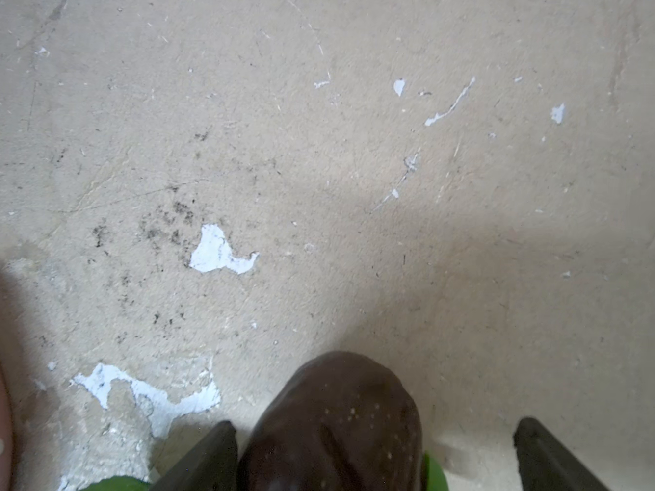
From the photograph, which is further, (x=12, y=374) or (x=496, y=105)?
(x=12, y=374)

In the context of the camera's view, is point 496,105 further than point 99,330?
No

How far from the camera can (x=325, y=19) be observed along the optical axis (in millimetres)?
166

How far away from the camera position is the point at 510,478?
0.390 ft

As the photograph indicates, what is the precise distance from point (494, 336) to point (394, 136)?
93mm

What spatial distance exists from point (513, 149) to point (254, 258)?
12.4 cm

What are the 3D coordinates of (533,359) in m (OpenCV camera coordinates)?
(0.084, 0.043, 0.123)

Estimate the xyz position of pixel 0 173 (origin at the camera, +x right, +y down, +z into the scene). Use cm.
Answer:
(-16.2, -3.3, 19.1)

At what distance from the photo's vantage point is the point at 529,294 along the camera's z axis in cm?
12.7

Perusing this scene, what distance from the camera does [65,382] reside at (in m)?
0.165

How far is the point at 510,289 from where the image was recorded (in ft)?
0.423

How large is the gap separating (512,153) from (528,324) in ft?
0.226

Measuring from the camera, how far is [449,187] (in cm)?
14.1

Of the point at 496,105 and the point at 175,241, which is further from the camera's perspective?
the point at 175,241

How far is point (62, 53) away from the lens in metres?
0.195

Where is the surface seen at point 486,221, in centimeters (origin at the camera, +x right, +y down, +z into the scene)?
(6.9, -1.0, 13.5)

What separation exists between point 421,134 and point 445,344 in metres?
0.087

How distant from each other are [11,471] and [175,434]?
0.240 ft

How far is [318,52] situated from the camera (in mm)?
164

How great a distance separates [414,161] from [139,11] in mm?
163

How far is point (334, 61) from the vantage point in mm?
162
